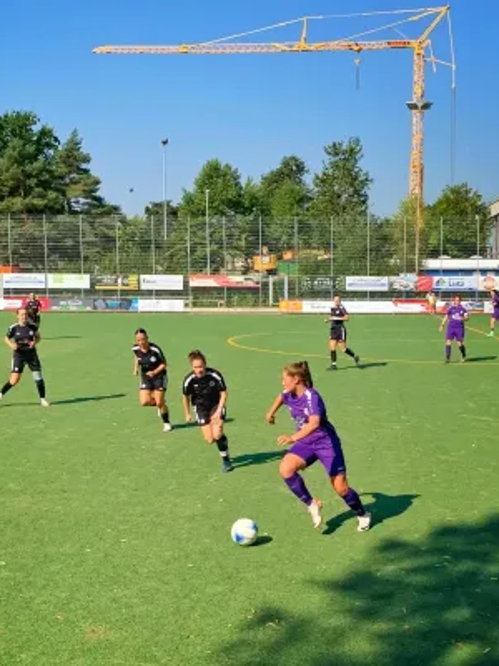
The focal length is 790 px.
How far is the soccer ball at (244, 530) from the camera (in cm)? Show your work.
Edges: (244, 517), (244, 546)
True span ≈ 27.3 cm
Span in the image = 546 − 517 = 29 px
Depth = focal length × true span / span in the image = 790 × 27.3 / 29 = 743.7 cm
